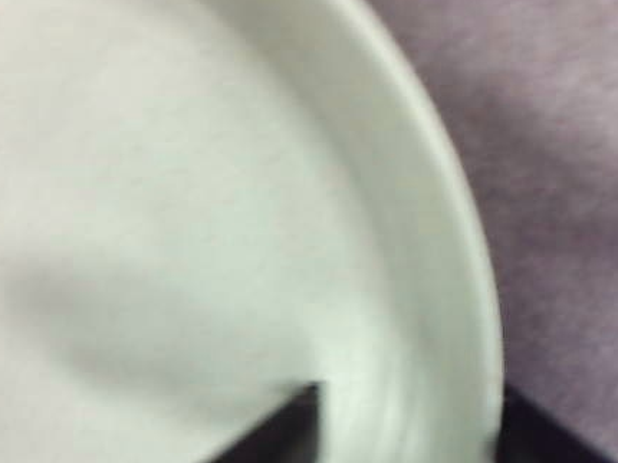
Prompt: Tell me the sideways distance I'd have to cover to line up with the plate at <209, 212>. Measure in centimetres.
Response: Roughly 4cm left for the plate at <209, 212>.

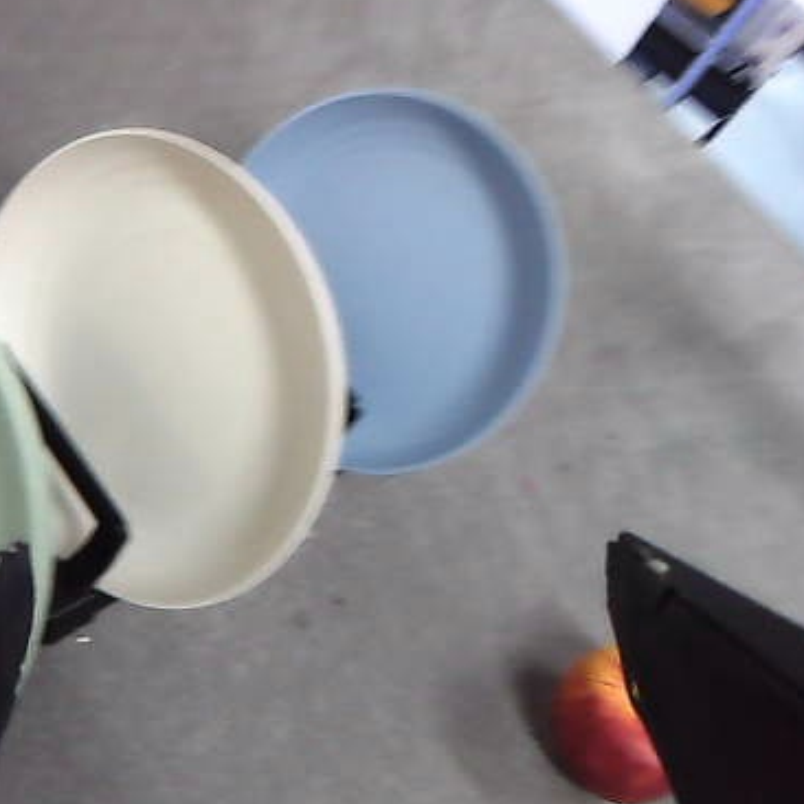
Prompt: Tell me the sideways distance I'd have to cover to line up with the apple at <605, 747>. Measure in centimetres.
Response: Roughly 14cm right for the apple at <605, 747>.

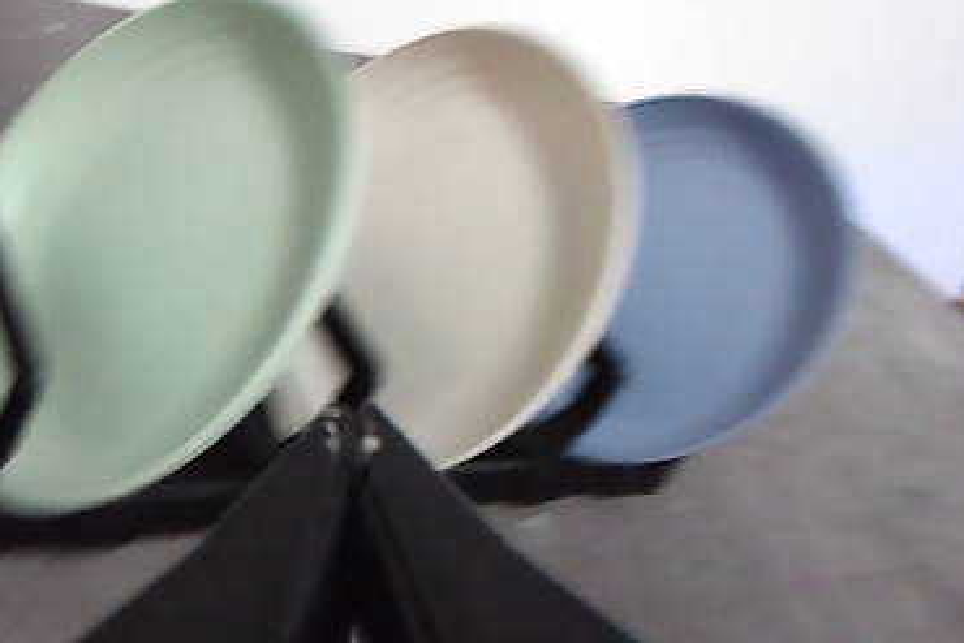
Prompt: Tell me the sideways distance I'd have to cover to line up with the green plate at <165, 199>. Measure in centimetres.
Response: Roughly 7cm left for the green plate at <165, 199>.

